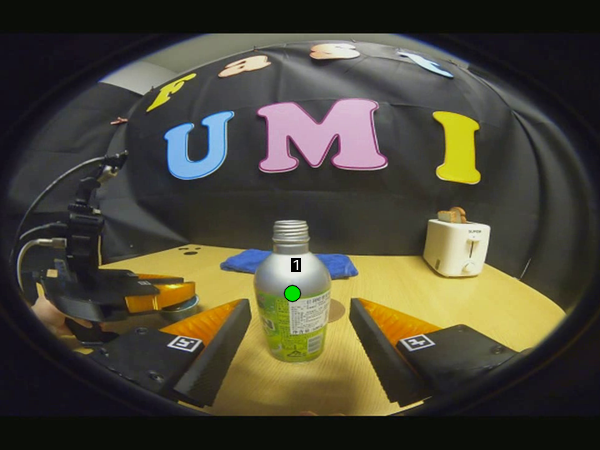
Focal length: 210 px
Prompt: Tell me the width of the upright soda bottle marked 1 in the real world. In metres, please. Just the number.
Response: 0.066

